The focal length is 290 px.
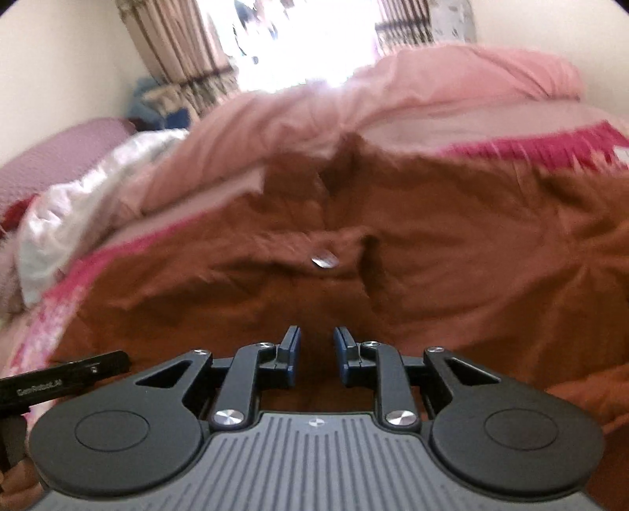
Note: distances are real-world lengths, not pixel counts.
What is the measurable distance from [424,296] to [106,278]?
32.4 centimetres

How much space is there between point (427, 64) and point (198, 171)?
0.618m

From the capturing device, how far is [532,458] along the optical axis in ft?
0.115

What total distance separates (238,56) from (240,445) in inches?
121.51

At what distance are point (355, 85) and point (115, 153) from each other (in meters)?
1.320

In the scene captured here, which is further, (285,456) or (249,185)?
(249,185)

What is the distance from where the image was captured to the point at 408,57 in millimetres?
603

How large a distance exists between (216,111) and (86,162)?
1.188 m

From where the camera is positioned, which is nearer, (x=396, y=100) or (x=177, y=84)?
(x=396, y=100)

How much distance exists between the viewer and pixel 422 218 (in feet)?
0.773

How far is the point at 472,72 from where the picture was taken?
524 mm

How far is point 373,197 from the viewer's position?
0.891ft

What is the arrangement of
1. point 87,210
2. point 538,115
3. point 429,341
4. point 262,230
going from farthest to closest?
1. point 87,210
2. point 538,115
3. point 262,230
4. point 429,341

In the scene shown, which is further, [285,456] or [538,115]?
[538,115]

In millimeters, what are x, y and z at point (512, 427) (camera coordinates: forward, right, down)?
(45, 42, 35)

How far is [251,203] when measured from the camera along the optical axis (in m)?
0.332

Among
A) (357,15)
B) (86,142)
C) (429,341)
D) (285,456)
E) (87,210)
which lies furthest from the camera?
(357,15)

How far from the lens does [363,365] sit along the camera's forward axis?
0.301ft

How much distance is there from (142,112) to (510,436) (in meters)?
2.596

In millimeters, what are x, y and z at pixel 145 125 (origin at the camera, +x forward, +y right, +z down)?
(1847, -1348, -1089)

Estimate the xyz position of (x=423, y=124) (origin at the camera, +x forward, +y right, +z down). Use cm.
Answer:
(51.6, 21.4, -27.9)

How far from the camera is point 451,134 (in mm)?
449

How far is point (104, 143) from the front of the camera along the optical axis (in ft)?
4.425
